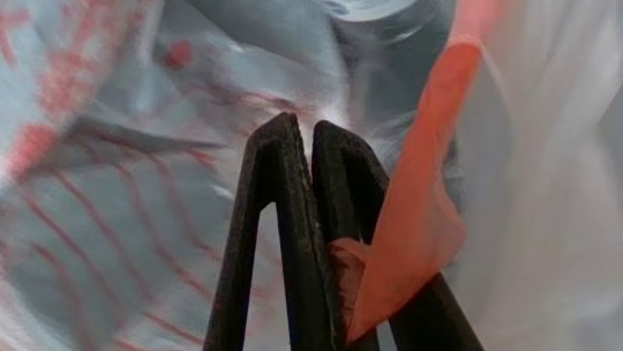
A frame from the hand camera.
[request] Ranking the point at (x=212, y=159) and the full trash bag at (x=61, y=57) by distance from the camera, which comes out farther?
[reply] the point at (x=212, y=159)
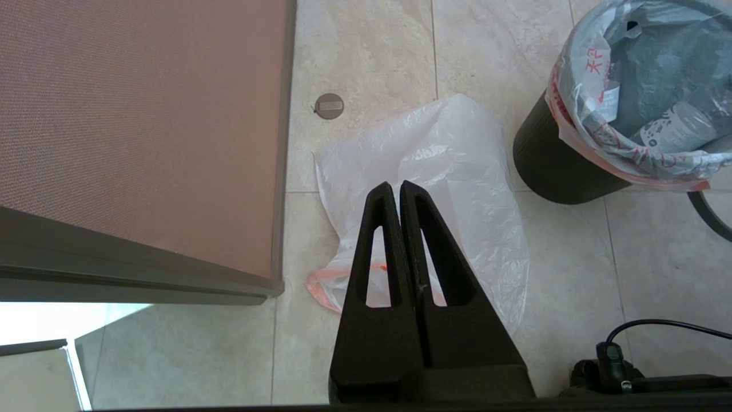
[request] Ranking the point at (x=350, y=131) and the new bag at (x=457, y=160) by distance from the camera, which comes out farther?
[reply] the point at (x=350, y=131)
